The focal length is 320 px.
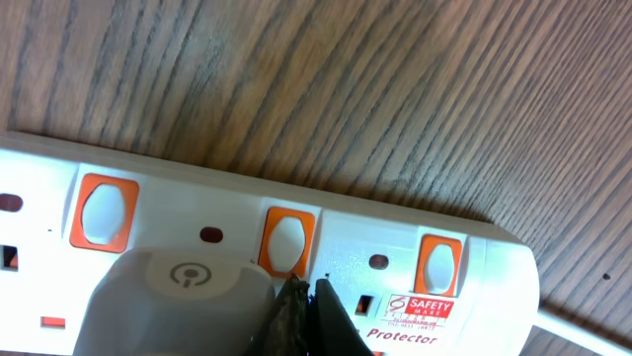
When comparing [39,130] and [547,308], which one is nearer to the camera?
[39,130]

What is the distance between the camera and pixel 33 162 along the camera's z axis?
0.089 m

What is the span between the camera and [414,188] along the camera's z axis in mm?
128

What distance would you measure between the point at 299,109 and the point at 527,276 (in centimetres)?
10.6

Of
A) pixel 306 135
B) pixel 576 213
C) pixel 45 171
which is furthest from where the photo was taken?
pixel 576 213

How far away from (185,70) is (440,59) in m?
0.089

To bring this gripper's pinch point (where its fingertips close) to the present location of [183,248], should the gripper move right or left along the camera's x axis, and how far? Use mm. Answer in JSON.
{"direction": "left", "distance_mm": 39}

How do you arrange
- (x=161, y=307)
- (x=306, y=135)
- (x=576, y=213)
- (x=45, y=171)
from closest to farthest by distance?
(x=161, y=307) → (x=45, y=171) → (x=306, y=135) → (x=576, y=213)

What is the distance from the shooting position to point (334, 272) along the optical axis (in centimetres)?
10.6

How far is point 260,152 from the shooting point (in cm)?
11.6

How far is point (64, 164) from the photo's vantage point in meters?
0.090

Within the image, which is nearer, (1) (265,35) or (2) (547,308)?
(1) (265,35)

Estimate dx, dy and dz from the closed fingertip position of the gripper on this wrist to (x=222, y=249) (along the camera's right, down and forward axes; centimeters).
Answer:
(-2.8, -1.2, 0.4)

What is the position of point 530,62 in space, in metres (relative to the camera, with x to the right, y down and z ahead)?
(0.081, -0.042, 0.119)

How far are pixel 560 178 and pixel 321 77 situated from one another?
11.2cm

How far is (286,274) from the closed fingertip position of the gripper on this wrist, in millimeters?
12

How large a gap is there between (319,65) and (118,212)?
0.256 ft

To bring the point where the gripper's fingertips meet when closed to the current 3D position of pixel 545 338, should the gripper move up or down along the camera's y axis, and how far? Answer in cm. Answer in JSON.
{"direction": "down", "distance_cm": 4.9}

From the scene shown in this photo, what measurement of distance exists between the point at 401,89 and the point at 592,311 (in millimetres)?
159

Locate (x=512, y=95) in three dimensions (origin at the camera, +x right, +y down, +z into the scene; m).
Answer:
(0.076, -0.031, 0.122)

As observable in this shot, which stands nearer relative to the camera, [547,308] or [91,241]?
[91,241]

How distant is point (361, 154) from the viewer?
0.121 m

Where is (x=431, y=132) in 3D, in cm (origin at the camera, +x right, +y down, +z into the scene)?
(4.5, -1.7, 12.2)

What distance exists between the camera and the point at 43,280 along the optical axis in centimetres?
9.3

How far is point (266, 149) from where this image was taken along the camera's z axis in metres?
0.116

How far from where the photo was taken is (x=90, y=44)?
0.099m

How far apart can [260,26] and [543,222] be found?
0.473 feet
